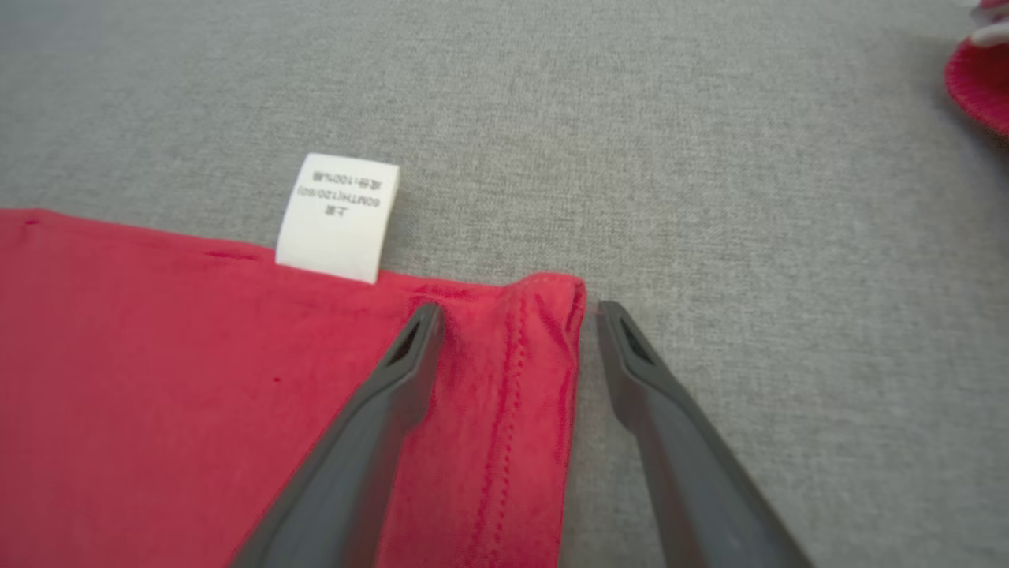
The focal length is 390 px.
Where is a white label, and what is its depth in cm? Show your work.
Location: (334, 223)
Edge pixels: (325, 273), (349, 158)
Size in pixels = sqrt((349 - 325)**2 + (273 - 158)**2) = 117 px
Physical size ~ 3.2 cm
Distance from the camera = focal length * physical size / size in pixels = 390 * 3.2 / 117 = 10.7 cm
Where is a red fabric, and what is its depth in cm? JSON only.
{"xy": [191, 353], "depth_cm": 10.0}
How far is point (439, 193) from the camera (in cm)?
11.9
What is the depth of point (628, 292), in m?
0.10
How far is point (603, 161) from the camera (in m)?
0.12
